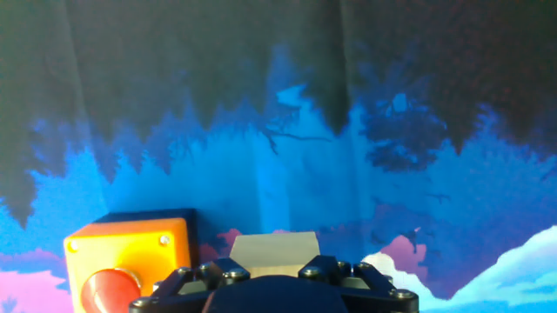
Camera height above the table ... 0.323 meters
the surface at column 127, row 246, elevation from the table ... 0.064 meters
